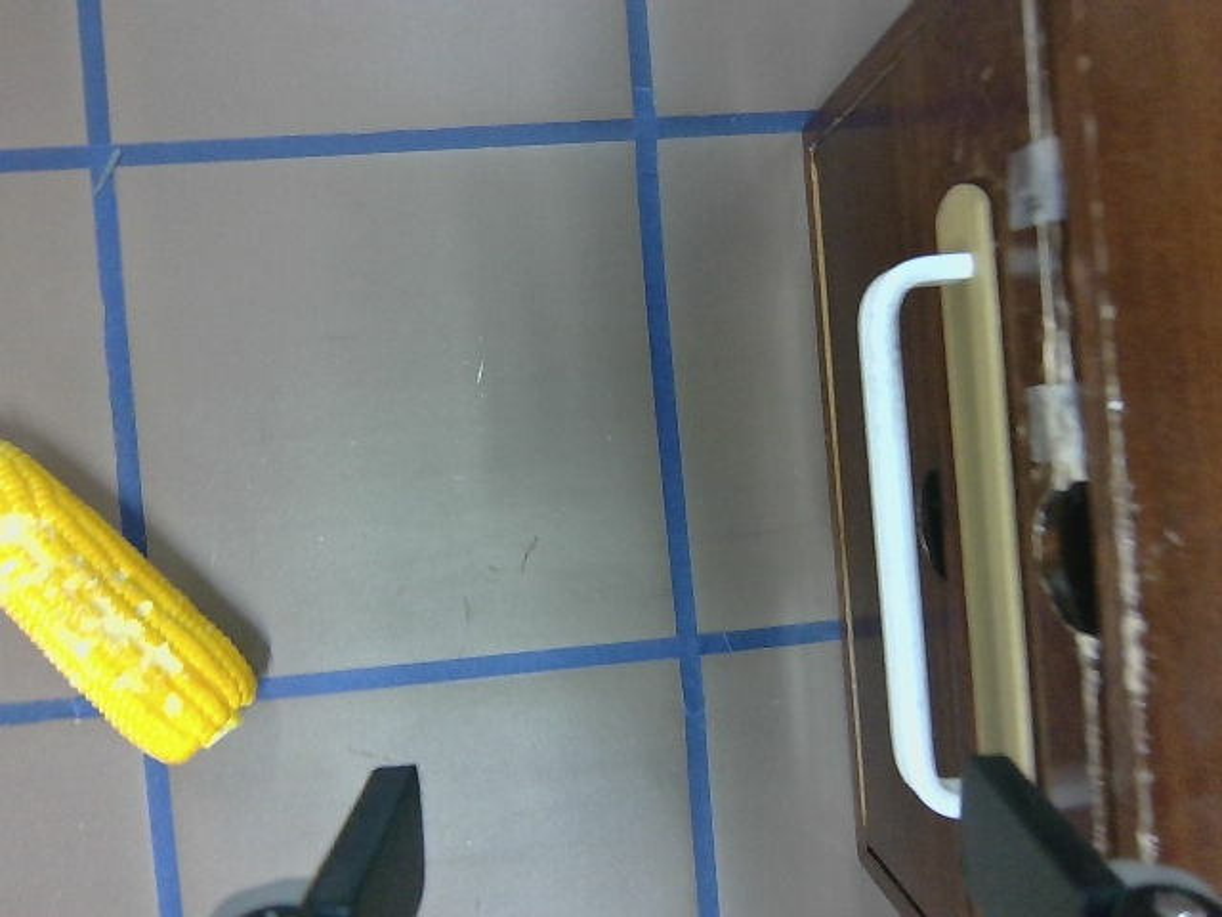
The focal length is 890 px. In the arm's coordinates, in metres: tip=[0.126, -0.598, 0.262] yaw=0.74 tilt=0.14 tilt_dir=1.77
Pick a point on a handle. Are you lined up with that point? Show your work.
Handle: pixel (936, 791)
Spot straight below the gripper: (610, 588)
Error right in the image ≈ 0.087 m
Error up in the image ≈ -0.041 m
Image right, in the arm's axes = (cos(yaw), sin(yaw)) = (cos(0.74), sin(0.74)) = (0.738, 0.674)
Image up, in the arm's axes = (-sin(yaw), cos(yaw)) = (-0.674, 0.738)
Move = error right × image right + error up × image up = 0.087 × (0.738, 0.674) + (-0.041) × (-0.674, 0.738) = (0.092, 0.028) m
Target = tip + move = (0.126, -0.598) + (0.092, 0.028) = (0.218, -0.570) m
Length of the move = √(0.092² + 0.028²) = 0.096 m
Lined up (within 0.02 m)? 0.096 ≥ 0.02, so no
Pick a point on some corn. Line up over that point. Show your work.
Corn: pixel (104, 616)
Spot straight below the gripper: (610, 588)
Error right in the image ≈ -0.203 m
Error up in the image ≈ 0.002 m
Image right, in the arm's axes = (cos(yaw), sin(yaw)) = (cos(0.74), sin(0.74)) = (0.738, 0.674)
Image up, in the arm's axes = (-sin(yaw), cos(yaw)) = (-0.674, 0.738)
Move = error right × image right + error up × image up = -0.203 × (0.738, 0.674) + 0.002 × (-0.674, 0.738) = (-0.151, -0.135) m
Target = tip + move = (0.126, -0.598) + (-0.151, -0.135) = (-0.025, -0.733) m
Length of the move = √((-0.151)² + (-0.135)²) = 0.203 m
Already lined up (within 0.02 m)? 0.203 ≥ 0.02, so no
